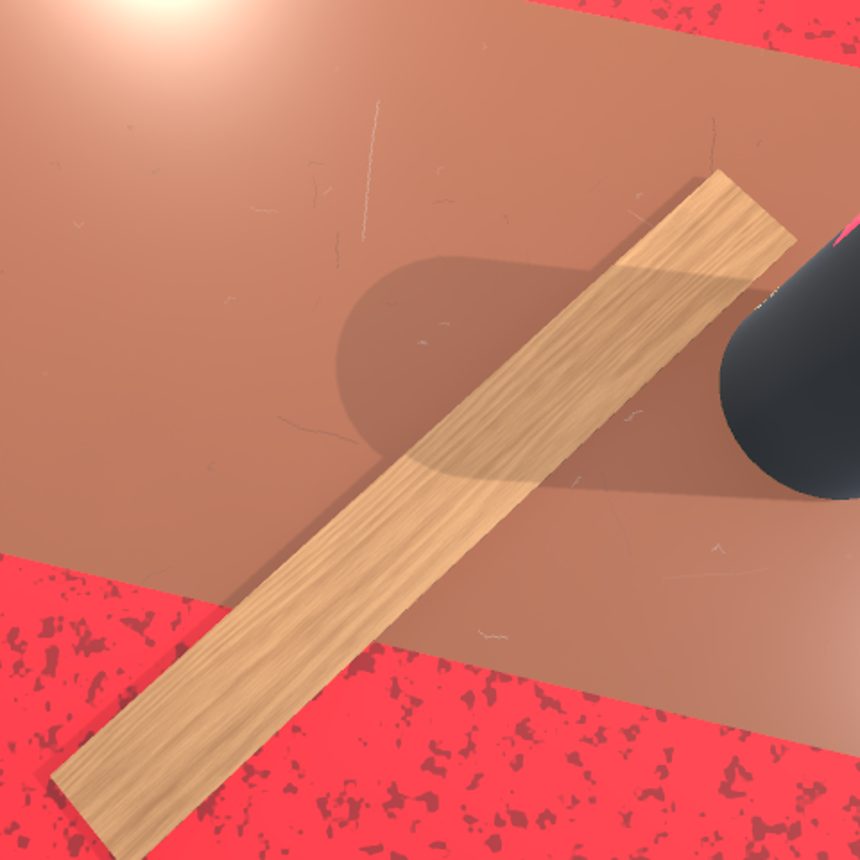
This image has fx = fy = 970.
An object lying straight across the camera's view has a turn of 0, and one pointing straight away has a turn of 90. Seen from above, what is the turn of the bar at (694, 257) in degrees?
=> 44
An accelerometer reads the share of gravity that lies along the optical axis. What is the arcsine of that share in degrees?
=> 75
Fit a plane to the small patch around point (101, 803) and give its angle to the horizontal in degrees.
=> 0
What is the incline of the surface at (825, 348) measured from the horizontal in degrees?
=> 90
